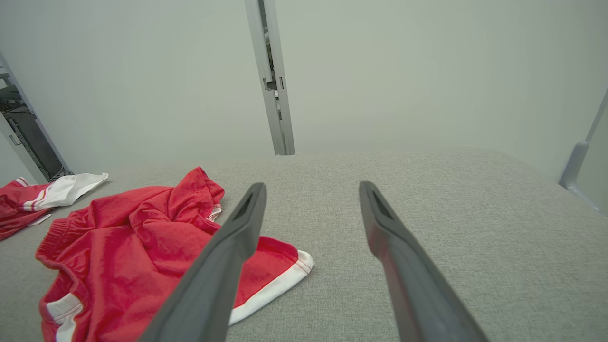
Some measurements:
- Give the depth of the surface at (438, 58) relative to the camera. (in inches) Number only.
= 25.2
- Check: the surface at (386, 110) nearer than 16 inches to camera? (Y/N)
= N.
- Let me check the distance from the surface at (234, 250) to the surface at (283, 183). (in inches) Number only.
= 12.8
